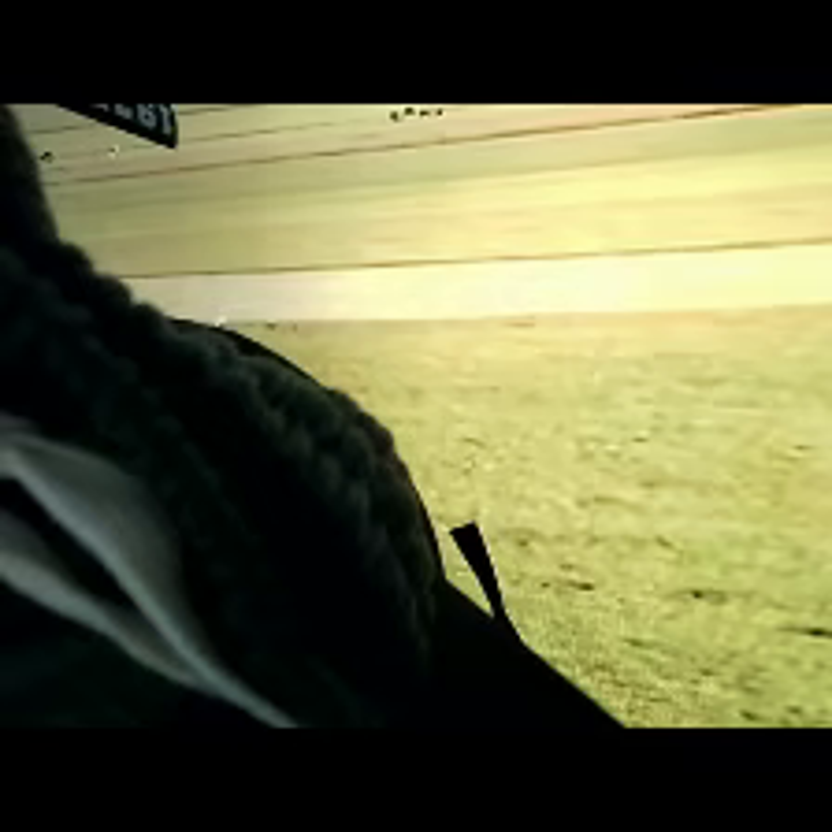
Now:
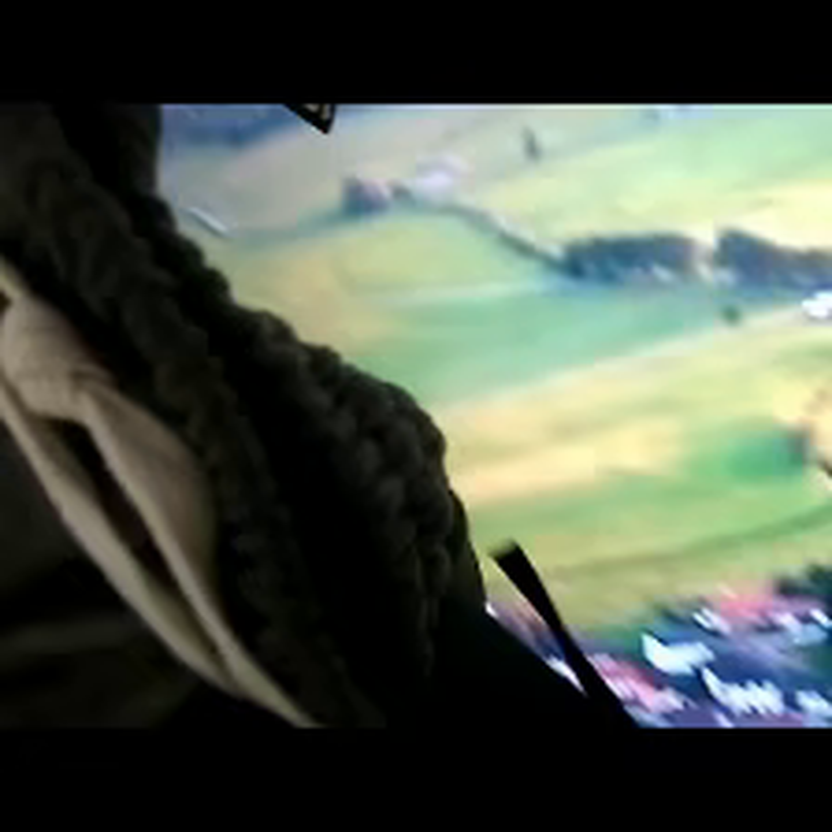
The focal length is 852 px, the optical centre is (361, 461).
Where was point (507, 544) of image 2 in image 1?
[463, 526]
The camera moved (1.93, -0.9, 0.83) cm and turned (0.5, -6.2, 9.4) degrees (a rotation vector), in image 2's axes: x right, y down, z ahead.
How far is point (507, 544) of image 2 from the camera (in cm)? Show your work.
Same point in image 1: (463, 526)
Lens distortion: small
Corrected for the turn = (463, 526) rotated by (-0.5, 6.2, -9.4) degrees = (568, 509)
Shift in x = 568 - 507 = 61 px
Pixels from centre = 568 - 361 = 207 px
Depth = (focal length × move right - pixels from centre × move ahead) / shift = (852 × 1.93 - 207 × 0.83) / 61 = (1644.36 - 171.81) / 61 = 1472.55 / 61 = 24.1 cm
